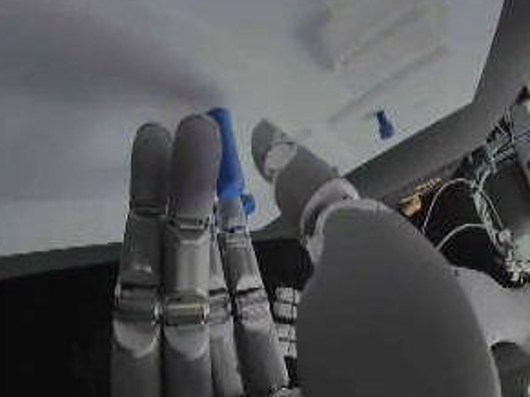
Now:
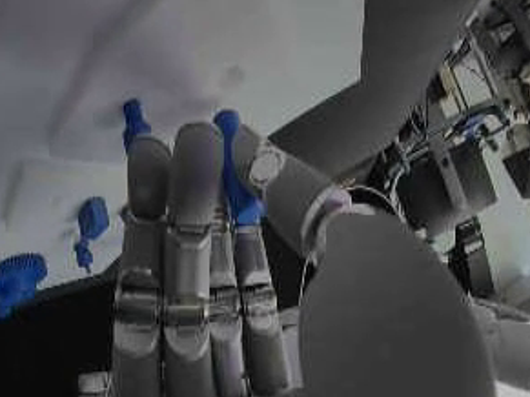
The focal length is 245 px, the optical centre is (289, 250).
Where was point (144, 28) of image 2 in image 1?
[399, 83]
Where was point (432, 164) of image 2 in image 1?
[517, 166]
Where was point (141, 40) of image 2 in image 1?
[395, 87]
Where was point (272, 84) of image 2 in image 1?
[427, 108]
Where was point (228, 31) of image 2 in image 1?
[423, 86]
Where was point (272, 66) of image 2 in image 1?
[431, 100]
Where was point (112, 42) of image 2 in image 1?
[385, 86]
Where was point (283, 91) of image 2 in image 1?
[429, 112]
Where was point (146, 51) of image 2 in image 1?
[393, 92]
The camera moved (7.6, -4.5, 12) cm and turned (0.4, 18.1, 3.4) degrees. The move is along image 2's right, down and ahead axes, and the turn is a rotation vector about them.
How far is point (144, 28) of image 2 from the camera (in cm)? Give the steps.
Match in image 1: (399, 83)
Lens distortion: too large to triangulate
Estimated depth ≈ 6.4 cm
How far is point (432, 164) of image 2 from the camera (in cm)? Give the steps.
Match in image 1: (517, 166)
Lens distortion: too large to triangulate
Estimated depth ≈ 110.6 cm
